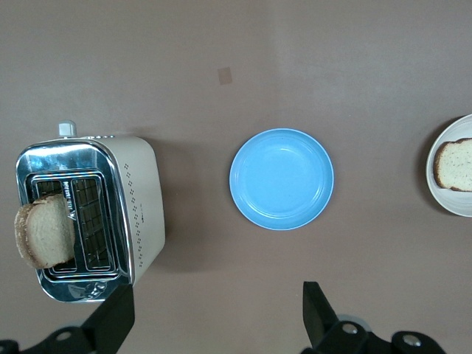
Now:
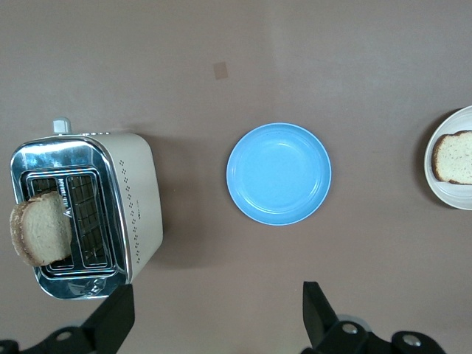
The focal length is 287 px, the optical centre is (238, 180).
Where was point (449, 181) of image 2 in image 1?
[451, 188]
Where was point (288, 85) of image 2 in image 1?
[292, 91]
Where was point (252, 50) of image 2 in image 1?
[256, 56]
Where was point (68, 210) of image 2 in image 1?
[72, 213]
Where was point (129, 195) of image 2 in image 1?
[133, 199]
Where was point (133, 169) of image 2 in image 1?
[137, 173]
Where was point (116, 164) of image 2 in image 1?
[120, 167]
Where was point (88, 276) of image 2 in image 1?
[90, 279]
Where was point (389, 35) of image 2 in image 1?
[391, 43]
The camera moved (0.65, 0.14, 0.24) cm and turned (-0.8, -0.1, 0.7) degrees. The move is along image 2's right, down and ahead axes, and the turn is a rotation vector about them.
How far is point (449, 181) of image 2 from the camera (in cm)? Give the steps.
Same point in image 1: (451, 188)
Lens distortion: small
Corrected for the turn = (451, 188) rotated by (0.8, 0.1, -0.7) degrees = (452, 181)
Parallax in x = 452 − 449 = 3 px, too small to triangulate
Depth ≈ 54.0 cm
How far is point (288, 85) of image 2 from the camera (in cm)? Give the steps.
Same point in image 1: (292, 91)
Lens distortion: small
Corrected for the turn = (292, 91) rotated by (0.8, 0.1, -0.7) degrees = (292, 86)
Parallax in x = 292 − 288 = 4 px, too small to triangulate
Depth ≈ 53.4 cm
